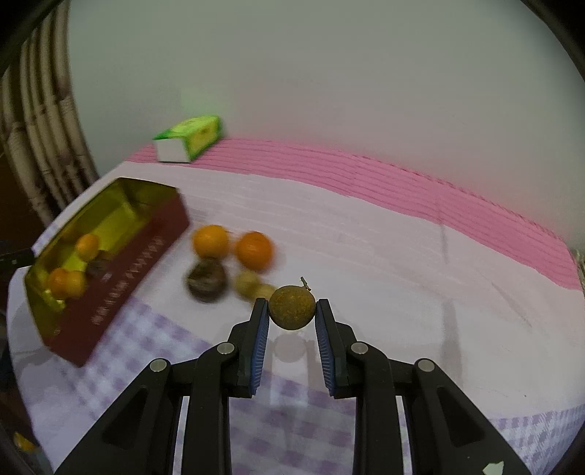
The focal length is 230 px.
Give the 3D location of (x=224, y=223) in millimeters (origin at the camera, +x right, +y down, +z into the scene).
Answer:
(-83, -30, 270)

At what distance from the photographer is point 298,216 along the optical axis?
0.917 ft

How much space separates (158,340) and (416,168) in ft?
1.569

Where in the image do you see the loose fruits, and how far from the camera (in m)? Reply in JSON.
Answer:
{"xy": [211, 242], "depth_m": 0.212}

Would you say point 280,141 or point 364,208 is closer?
point 364,208

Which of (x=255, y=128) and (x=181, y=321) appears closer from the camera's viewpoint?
(x=181, y=321)

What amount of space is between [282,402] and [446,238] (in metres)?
0.281

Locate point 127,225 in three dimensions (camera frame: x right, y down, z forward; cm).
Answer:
(-24.3, -3.3, 26.9)

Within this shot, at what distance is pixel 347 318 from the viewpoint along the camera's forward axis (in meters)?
0.188

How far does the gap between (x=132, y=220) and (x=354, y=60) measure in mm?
443

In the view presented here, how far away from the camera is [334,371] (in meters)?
0.069

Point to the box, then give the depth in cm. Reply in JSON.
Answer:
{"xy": [190, 141], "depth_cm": 37.5}

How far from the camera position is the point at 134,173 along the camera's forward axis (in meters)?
0.385

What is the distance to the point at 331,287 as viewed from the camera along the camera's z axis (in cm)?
21.0

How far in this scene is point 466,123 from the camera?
0.264m

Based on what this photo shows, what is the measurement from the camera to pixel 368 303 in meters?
0.198

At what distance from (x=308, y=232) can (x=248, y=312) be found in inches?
4.61

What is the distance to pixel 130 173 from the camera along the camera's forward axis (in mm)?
389

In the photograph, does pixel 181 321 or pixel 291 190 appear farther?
pixel 291 190
